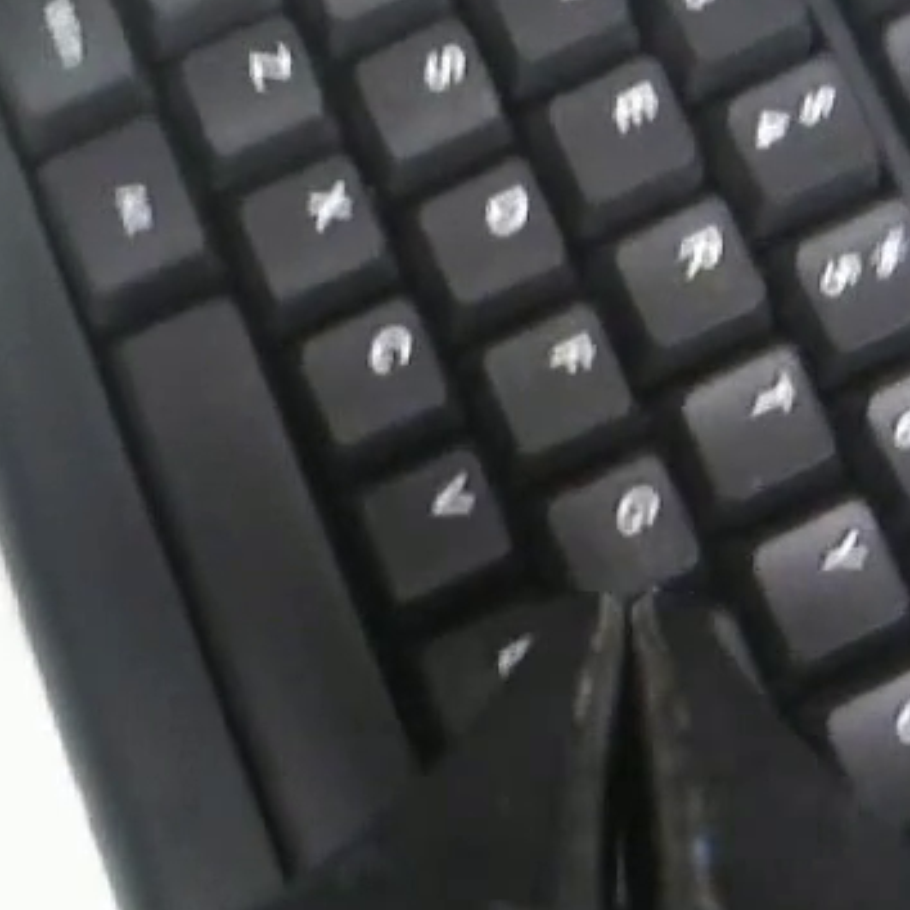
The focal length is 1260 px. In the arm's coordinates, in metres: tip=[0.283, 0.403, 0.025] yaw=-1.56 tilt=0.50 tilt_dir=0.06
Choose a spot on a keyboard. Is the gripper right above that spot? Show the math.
Keyboard: at (433, 217)
Spot straight below the gripper: (624, 727)
Offset right in the image ≈ -0.023 m
Offset up in the image ≈ 0.057 m
Image right, in the arm's axes = (cos(yaw), sin(yaw)) = (cos(-1.56), sin(-1.56)) = (0.011, -1.000)
Image up, in the arm's axes = (-sin(yaw), cos(yaw)) = (1.000, 0.011)
Move = offset right × image right + offset up × image up = -0.023 × (0.011, -1.000) + 0.057 × (1.000, 0.011) = (0.057, 0.024) m
New position = tip + move = (0.283, 0.403) + (0.057, 0.024) = (0.340, 0.427) m
Length of the move = √(0.057² + 0.024²) = 0.062 m
Lined up (within 0.02 m)? 0.062 ≥ 0.02, so no
